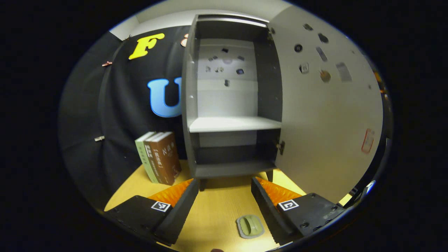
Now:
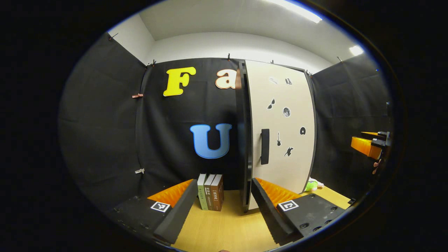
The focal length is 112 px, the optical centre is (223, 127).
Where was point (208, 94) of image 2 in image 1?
[172, 52]
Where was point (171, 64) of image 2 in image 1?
[144, 35]
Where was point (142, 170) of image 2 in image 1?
[102, 138]
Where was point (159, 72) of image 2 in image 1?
[131, 42]
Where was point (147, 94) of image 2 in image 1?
[115, 61]
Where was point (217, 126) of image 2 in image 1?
[176, 80]
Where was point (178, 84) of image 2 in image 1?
[144, 48]
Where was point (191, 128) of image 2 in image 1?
[149, 83]
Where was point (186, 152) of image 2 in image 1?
[143, 111]
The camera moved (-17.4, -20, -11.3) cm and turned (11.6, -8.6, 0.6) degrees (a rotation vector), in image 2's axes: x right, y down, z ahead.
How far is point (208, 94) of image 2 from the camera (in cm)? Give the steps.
Match in image 1: (172, 52)
Lens distortion: too large to triangulate
Estimated depth ≈ 85.9 cm
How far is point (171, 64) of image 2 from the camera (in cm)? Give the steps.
Match in image 1: (144, 35)
Lens distortion: too large to triangulate
Estimated depth ≈ 80.1 cm
